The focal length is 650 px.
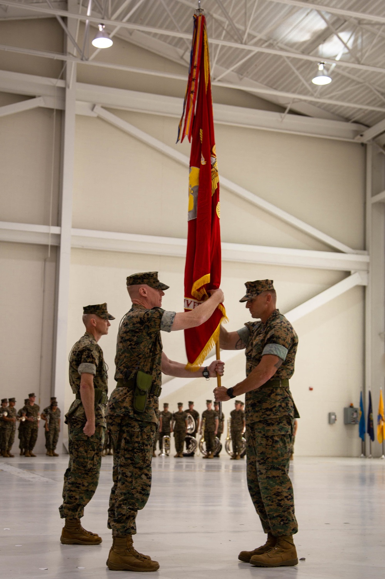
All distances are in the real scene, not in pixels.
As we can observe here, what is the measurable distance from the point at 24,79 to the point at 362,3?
909 cm

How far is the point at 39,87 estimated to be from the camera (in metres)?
18.1

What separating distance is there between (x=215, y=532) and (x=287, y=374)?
1775mm

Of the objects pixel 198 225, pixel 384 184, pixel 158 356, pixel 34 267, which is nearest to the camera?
pixel 158 356

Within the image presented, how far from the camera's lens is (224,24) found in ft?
56.9

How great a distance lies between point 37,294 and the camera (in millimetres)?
17609

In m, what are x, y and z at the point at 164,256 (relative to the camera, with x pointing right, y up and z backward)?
(-0.81, 0.96, -18.95)

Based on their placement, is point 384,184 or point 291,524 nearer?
point 291,524

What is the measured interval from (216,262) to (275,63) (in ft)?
50.0

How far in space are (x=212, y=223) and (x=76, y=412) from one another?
1909 mm

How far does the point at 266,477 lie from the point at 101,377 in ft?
5.06

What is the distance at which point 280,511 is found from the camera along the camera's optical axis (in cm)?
410

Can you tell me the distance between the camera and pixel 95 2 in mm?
14969

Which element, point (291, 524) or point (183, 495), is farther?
point (183, 495)

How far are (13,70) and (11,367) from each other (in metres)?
8.26

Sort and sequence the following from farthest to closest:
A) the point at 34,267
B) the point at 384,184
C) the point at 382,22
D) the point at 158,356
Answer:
the point at 384,184, the point at 34,267, the point at 382,22, the point at 158,356

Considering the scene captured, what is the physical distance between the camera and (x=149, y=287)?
13.8 feet

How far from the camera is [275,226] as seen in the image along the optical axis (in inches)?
802

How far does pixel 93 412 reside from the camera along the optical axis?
4.73 metres

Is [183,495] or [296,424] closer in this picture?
[183,495]

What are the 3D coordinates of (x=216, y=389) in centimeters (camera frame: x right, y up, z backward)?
(17, -69, -446)

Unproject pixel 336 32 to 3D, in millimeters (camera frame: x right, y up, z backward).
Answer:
(3595, 6439, -16188)

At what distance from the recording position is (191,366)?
450cm
